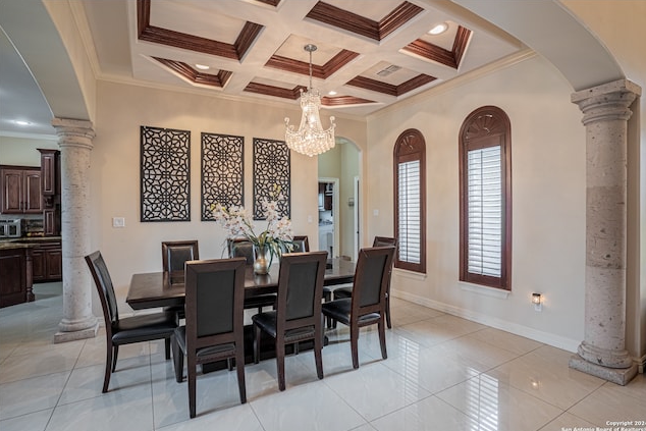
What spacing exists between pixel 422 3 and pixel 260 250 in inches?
98.3

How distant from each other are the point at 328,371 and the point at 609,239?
2.57 meters

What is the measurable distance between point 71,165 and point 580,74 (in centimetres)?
503

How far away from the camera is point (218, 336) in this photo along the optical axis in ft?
7.48

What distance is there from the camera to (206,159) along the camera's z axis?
455cm

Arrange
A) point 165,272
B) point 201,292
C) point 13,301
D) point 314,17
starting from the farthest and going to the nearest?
point 13,301 > point 165,272 > point 314,17 > point 201,292

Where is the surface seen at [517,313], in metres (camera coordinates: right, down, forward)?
(2.16, 1.09, 3.63)

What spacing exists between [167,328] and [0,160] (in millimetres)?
7082

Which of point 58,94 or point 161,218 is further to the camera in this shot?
point 161,218

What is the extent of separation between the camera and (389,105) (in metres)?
5.27

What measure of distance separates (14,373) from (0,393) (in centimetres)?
38

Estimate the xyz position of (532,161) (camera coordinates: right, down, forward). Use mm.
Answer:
(2227, -575, 3463)

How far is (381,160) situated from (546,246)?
2.84 meters

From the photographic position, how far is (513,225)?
143 inches

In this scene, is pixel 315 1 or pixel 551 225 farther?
pixel 551 225

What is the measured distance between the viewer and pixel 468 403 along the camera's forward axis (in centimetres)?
234

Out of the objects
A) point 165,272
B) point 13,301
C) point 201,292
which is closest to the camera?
point 201,292

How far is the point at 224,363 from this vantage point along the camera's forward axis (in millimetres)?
2926

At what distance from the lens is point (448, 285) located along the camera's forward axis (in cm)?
440

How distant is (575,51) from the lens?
7.89ft

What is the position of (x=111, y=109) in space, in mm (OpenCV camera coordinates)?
(-2634, -1321, 4054)

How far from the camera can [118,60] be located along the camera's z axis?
3.66m

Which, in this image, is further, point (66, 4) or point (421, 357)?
point (421, 357)
